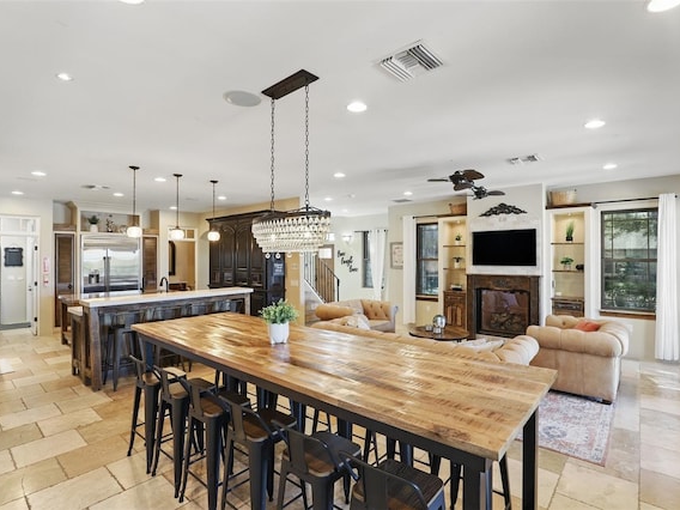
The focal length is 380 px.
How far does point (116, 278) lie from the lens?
8918mm

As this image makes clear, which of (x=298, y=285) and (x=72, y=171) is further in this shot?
(x=298, y=285)

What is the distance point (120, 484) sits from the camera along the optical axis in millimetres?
2718

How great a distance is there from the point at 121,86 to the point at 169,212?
24.4 feet

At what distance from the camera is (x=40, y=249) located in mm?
7914

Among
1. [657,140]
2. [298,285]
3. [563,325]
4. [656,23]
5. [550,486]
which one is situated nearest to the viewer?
[656,23]

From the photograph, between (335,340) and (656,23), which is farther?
(335,340)

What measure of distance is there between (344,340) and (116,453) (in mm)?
2068

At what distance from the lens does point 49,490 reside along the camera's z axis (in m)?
2.68

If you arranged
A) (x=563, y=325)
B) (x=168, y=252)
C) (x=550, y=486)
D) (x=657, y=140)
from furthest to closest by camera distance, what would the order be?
(x=168, y=252) → (x=563, y=325) → (x=657, y=140) → (x=550, y=486)

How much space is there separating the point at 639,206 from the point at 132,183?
26.6 ft

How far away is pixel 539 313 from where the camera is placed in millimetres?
6240

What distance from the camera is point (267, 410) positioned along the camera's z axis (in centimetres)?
242

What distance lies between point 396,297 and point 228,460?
6.76 metres

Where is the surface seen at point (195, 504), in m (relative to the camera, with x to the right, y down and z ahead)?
(-0.92, 1.61, 2.47)

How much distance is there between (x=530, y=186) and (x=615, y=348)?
3368 mm

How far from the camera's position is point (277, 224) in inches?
126

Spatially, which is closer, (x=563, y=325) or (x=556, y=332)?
(x=556, y=332)

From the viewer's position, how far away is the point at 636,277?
228 inches

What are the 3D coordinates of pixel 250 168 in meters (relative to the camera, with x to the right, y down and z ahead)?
(-1.20, -1.18, 5.19)

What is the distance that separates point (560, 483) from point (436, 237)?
19.2ft

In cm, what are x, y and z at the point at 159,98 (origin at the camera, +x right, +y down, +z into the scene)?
(-137, -119, 295)

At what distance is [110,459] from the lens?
305cm
